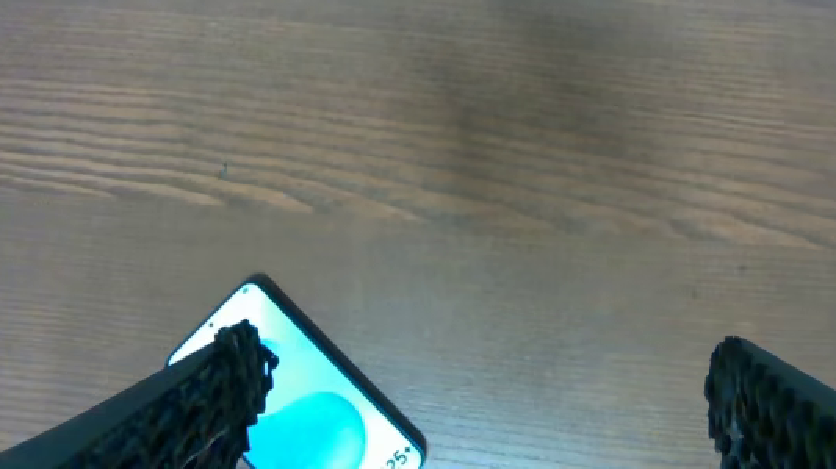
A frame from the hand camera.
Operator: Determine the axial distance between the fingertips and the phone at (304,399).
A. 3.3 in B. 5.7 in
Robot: B.
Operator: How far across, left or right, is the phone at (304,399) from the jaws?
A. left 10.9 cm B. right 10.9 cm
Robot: A.
